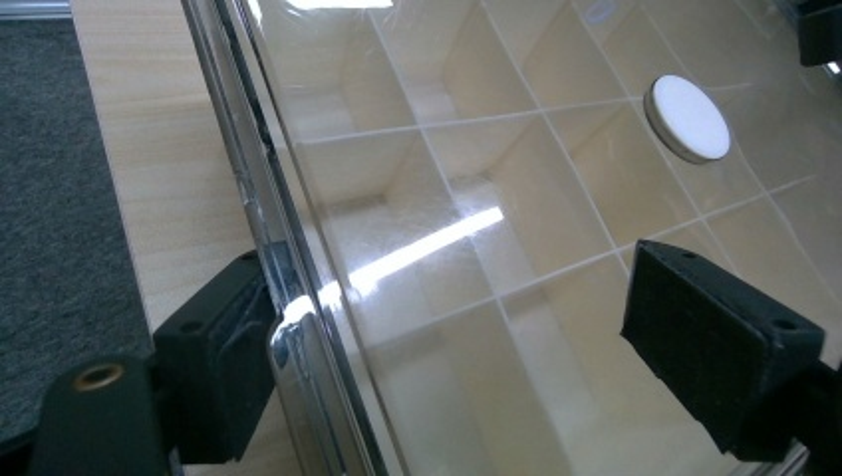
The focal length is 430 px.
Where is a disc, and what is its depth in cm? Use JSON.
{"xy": [688, 118], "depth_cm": 14.6}
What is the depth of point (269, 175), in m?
0.076
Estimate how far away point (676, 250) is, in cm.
8.9
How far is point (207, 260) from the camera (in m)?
0.156
